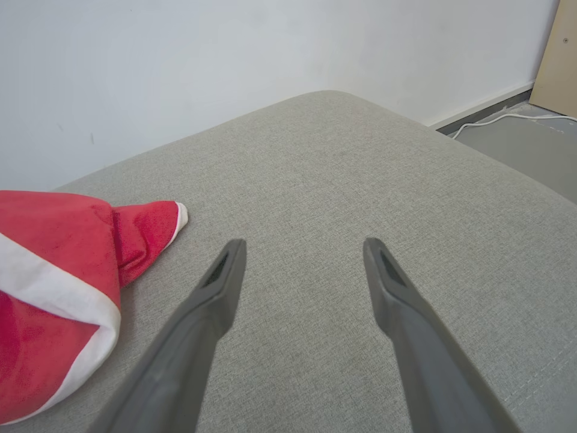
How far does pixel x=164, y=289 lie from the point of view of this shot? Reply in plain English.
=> Pixel x=164, y=289 has a depth from the camera of 228 mm.
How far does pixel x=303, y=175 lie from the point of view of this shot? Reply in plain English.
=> Pixel x=303, y=175 has a depth from the camera of 299 mm.
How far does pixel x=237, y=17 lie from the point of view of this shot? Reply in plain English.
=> Pixel x=237, y=17 has a depth from the camera of 512 mm.
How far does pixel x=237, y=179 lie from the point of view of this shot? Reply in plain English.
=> Pixel x=237, y=179 has a depth from the camera of 315 mm.
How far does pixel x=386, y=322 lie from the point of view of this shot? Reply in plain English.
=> Pixel x=386, y=322 has a depth from the camera of 83 mm.
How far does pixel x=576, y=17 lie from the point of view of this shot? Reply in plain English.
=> Pixel x=576, y=17 has a depth from the camera of 719 mm.
